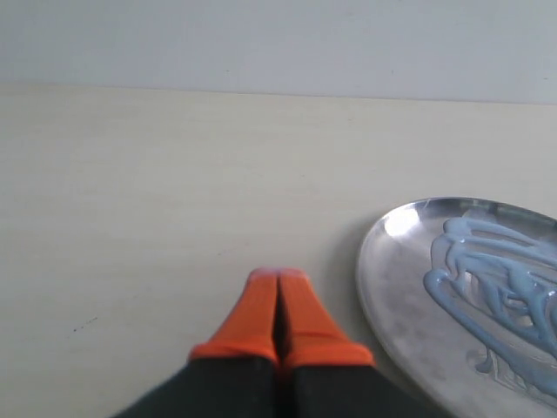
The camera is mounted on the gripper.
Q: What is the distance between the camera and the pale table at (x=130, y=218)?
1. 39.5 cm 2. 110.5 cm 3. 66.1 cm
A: 1.
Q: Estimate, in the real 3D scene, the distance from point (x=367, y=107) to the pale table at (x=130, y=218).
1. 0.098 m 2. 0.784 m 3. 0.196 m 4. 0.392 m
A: 4.
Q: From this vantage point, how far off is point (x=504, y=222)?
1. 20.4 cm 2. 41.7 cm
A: 2.
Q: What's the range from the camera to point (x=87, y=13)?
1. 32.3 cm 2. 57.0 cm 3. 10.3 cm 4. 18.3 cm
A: 2.
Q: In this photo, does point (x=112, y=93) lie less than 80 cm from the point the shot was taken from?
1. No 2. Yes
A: 2.
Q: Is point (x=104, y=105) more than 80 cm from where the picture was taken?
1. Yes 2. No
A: 2.
